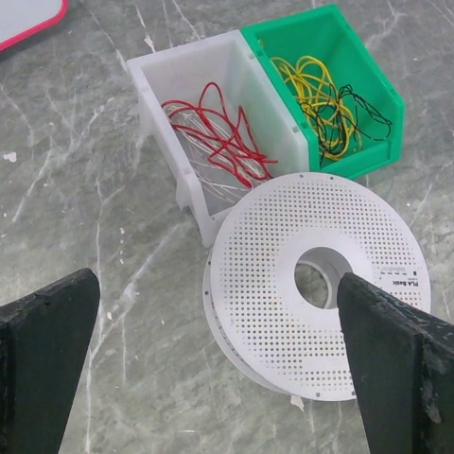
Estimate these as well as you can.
### To set a cup down right next to the white round perforated spool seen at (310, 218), which side of the image should it go on, left or right?
[A] left [B] right
B

### If the next step is grabbing the white round perforated spool, which way, left or right in the camera image, should the gripper head?
[A] right [B] left
A

